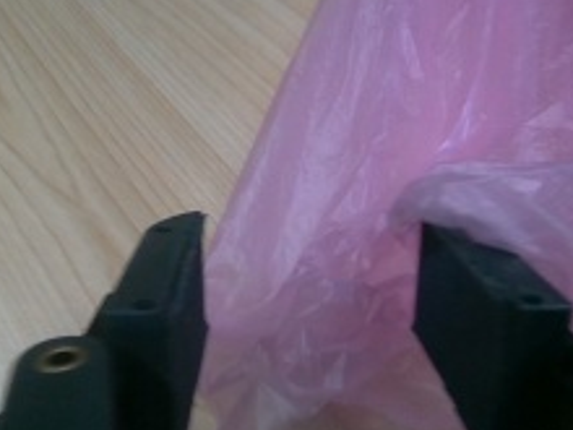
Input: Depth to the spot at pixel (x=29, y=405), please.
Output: Along the camera's viewing axis, the spot at pixel (x=29, y=405) is 0.059 m out.
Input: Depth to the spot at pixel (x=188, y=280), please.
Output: Along the camera's viewing axis, the spot at pixel (x=188, y=280) is 0.083 m out.
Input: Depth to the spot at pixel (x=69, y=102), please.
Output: Along the camera's viewing axis, the spot at pixel (x=69, y=102) is 0.165 m out.
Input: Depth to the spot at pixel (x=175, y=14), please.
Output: Along the camera's viewing axis, the spot at pixel (x=175, y=14) is 0.184 m out.
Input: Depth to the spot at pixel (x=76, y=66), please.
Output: Along the camera's viewing axis, the spot at pixel (x=76, y=66) is 0.172 m out.
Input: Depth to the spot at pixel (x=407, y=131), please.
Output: Along the camera's viewing axis, the spot at pixel (x=407, y=131) is 0.160 m out.
